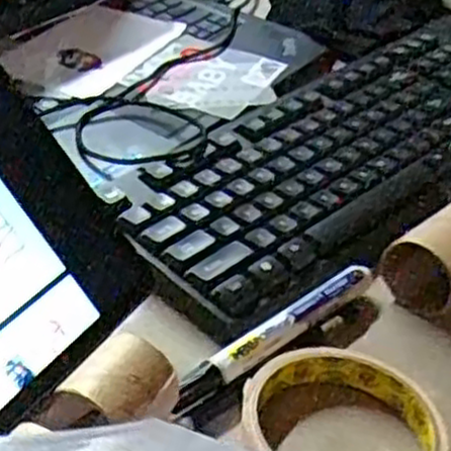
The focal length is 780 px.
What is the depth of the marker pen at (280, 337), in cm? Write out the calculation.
Edge pixels: (174, 407), (372, 273)
Physical size across the view ≈ 12.0 cm
Size in pixels = √((372 − 174)² + (407 − 273)²) = 239 px
Depth = focal length × physical size ÷ size in pixels = 780 × 12.0 ÷ 239 = 39.2 cm
